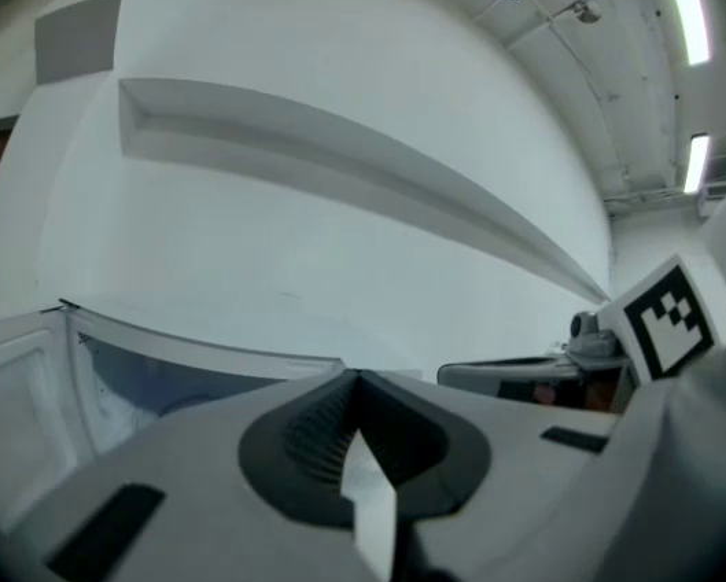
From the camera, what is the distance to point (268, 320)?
1.693 feet

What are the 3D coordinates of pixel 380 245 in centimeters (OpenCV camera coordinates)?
(5.5, -14.0, 61.8)

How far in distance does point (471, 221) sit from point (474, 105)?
0.469 metres

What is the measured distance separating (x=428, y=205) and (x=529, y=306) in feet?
2.954

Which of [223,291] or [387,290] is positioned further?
[387,290]

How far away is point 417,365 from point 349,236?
1.662 feet

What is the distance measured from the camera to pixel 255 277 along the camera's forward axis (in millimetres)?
493

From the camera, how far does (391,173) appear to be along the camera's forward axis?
608 millimetres

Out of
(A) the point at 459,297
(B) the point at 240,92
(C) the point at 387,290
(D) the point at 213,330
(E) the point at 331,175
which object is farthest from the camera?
(A) the point at 459,297

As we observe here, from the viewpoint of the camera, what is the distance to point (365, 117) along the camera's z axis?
399 mm

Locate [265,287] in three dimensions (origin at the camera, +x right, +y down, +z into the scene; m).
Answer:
(-0.251, -0.006, 0.505)

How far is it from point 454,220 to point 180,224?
2.909 ft

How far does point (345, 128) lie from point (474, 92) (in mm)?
633

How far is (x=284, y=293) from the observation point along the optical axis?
52.5 cm

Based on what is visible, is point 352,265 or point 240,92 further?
point 352,265

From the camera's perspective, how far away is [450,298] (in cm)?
74.9

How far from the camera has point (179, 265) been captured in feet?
1.356

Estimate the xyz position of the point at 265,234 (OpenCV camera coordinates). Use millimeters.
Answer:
(-252, -144, 490)

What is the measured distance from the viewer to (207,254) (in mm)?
440

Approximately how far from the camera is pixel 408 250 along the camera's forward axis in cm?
65.8

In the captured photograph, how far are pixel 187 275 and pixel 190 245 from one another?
0.250ft

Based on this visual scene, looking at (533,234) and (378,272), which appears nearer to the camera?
(378,272)

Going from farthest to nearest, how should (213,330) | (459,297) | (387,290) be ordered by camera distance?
(459,297) > (387,290) > (213,330)
